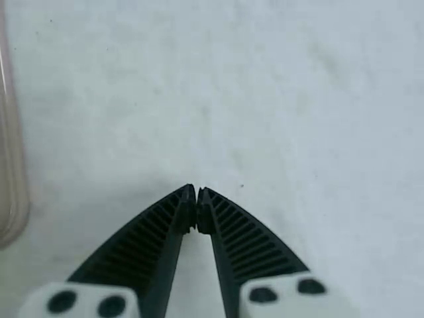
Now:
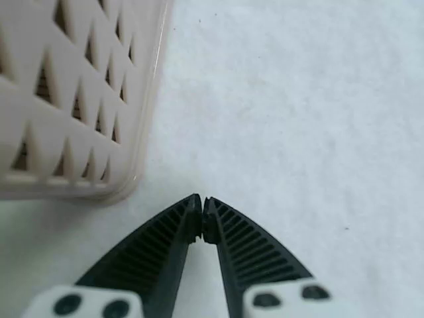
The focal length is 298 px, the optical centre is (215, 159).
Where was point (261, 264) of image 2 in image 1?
on the gripper
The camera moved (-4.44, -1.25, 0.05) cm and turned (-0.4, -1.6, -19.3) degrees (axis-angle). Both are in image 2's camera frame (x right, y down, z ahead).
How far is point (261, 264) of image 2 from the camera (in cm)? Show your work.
Match in image 1: it moves with the camera, so can't triangulate
Estimated depth ≈ 8.7 cm
